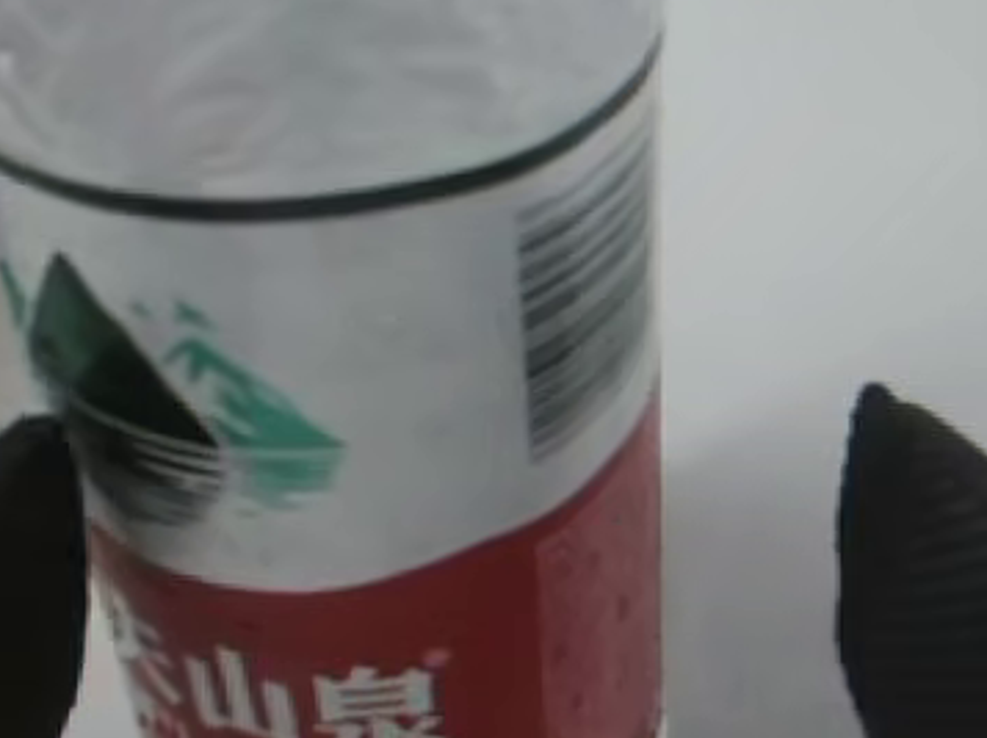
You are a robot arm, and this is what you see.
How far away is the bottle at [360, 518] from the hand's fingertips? My estimate: 1.4cm.
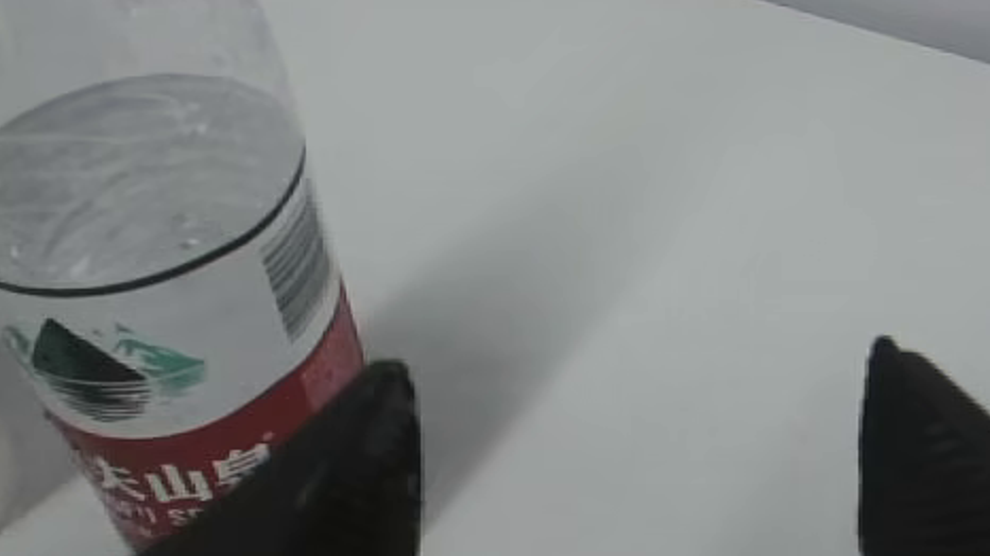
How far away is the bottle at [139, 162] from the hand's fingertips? My estimate: 9.8cm.
